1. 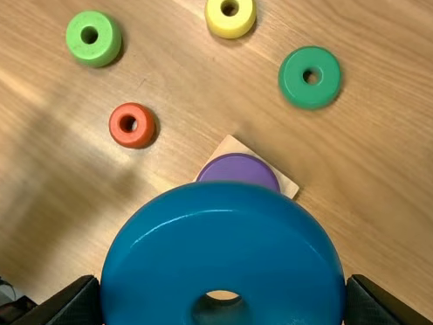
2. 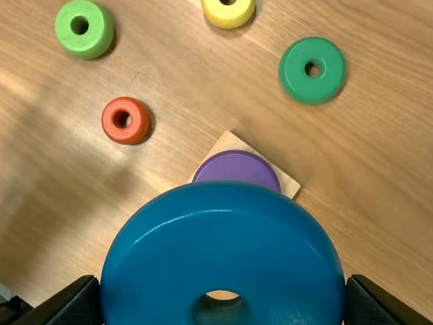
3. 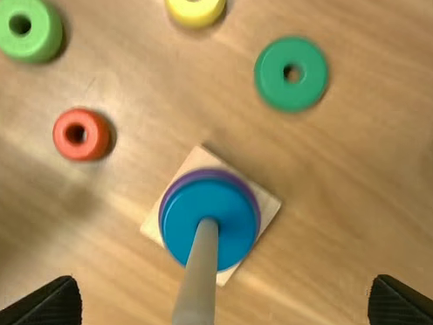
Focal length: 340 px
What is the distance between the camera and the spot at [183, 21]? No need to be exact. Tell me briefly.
The spot at [183, 21] sits 270 mm from the camera.
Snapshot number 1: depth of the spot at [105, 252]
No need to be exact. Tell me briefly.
The scene depth at the spot at [105, 252] is 347 mm.
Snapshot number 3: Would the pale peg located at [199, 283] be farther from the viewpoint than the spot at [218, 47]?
no
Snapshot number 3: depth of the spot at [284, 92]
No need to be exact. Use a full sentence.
The range from the camera to the spot at [284, 92] is 266 mm.
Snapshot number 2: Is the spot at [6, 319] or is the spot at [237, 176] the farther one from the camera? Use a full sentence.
Looking at the spot at [6, 319] and the spot at [237, 176], the one further back is the spot at [6, 319].
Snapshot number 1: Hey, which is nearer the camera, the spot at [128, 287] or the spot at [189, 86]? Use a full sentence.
Between the spot at [128, 287] and the spot at [189, 86], the one that comes first in depth is the spot at [128, 287].
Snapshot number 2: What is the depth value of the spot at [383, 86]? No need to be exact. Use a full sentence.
The spot at [383, 86] has a depth from the camera of 310 mm.
